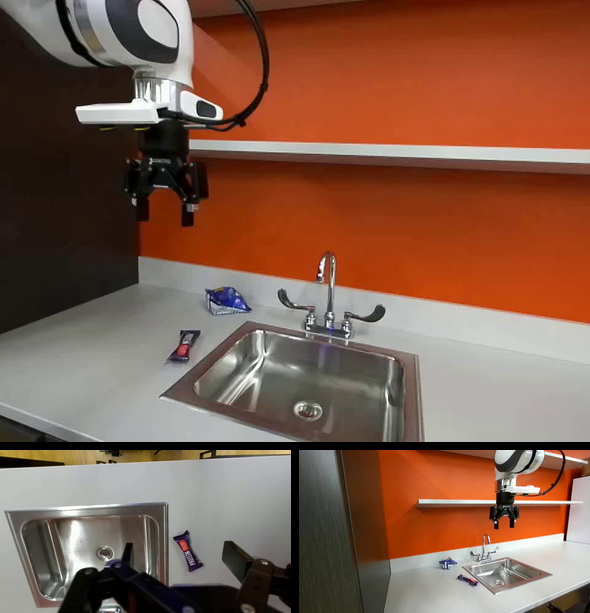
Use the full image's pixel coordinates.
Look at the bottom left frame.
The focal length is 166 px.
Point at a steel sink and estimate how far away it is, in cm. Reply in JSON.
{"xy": [163, 540], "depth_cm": 52.7}
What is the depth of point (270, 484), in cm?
47.5
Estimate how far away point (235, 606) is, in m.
0.070
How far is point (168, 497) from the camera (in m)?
0.485
